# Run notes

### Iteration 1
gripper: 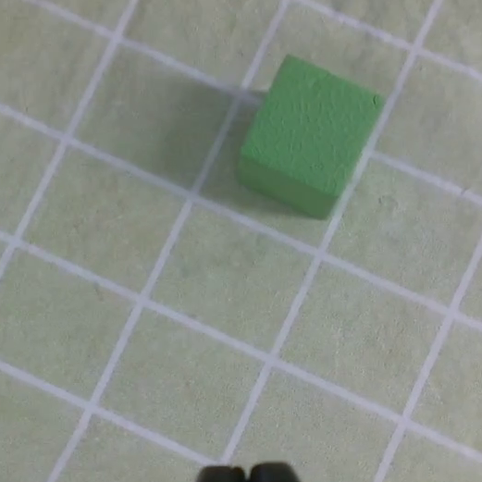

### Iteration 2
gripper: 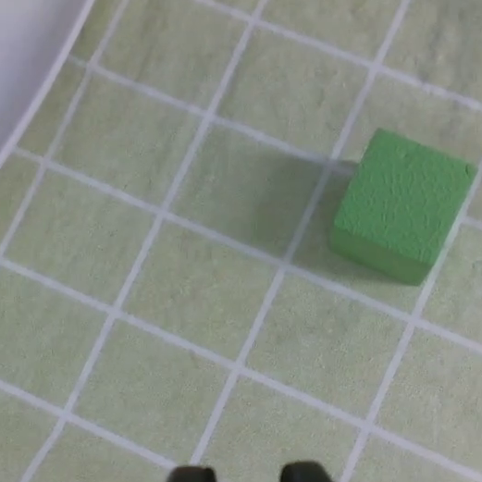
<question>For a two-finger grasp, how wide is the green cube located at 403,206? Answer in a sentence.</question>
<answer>The real width of the green cube located at 403,206 is roughly 3.5 centimetres.</answer>
